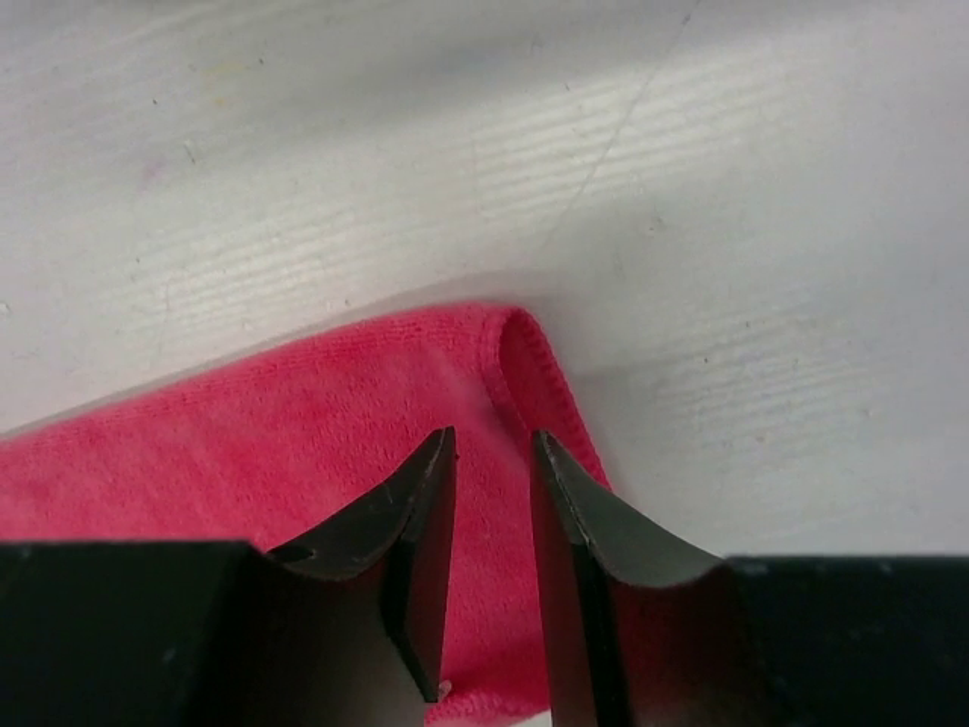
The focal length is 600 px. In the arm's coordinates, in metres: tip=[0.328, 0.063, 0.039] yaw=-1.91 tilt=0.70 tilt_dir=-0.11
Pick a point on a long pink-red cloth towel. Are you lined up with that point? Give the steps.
Long pink-red cloth towel: at (250, 450)
Spot straight below the gripper: (502, 426)
Offset right in the picture ≈ -0.081 m
Offset up in the picture ≈ -0.014 m
Picture right, in the arm's axes = (cos(yaw), sin(yaw)) = (cos(-1.91), sin(-1.91)) = (-0.333, -0.943)
Picture up, in the arm's axes = (-sin(yaw), cos(yaw)) = (0.943, -0.333)
Move = offset right × picture right + offset up × picture up = -0.081 × (-0.333, -0.943) + (-0.014) × (0.943, -0.333) = (0.014, 0.081) m
New position = tip + move = (0.328, 0.063) + (0.014, 0.081) = (0.342, 0.144) m
Distance to move = √(0.014² + 0.081²) = 0.082 m
Lined up (within 0.02 m)? 0.082 ≥ 0.02, so no
